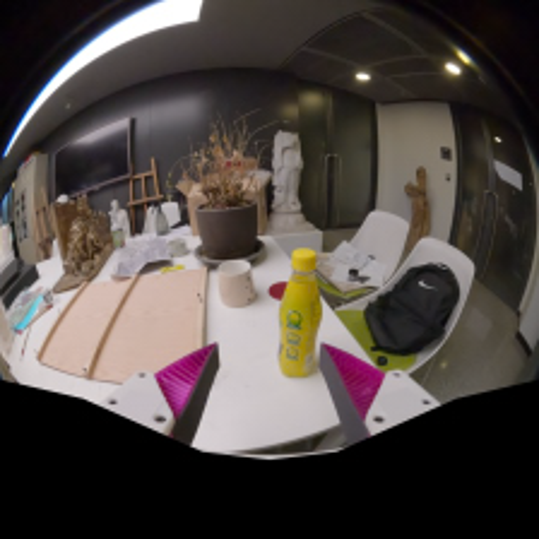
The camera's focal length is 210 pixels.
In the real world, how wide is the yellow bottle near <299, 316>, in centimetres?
5.7 cm

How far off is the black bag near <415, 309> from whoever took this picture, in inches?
26.5 in

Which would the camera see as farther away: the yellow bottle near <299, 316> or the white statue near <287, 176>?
the white statue

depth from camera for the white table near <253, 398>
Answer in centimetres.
30.2 cm

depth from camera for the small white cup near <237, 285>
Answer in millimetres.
502 mm

